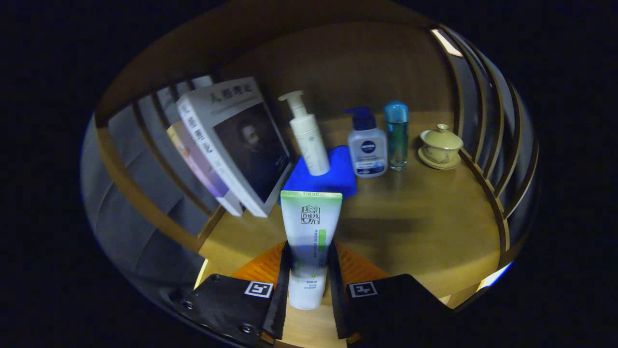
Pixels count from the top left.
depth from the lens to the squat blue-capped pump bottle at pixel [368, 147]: 0.225 m
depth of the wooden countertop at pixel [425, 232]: 0.158 m
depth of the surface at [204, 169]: 0.218 m
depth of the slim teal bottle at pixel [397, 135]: 0.211 m
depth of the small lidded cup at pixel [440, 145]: 0.192 m
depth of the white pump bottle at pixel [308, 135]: 0.245 m
